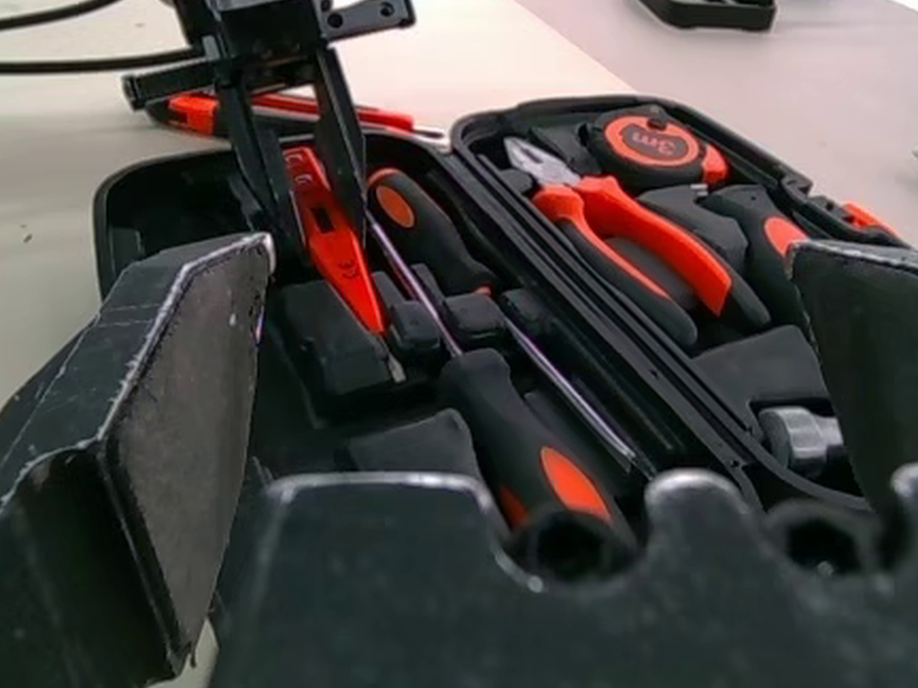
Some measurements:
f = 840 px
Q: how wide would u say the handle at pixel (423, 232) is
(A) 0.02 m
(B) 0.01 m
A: A
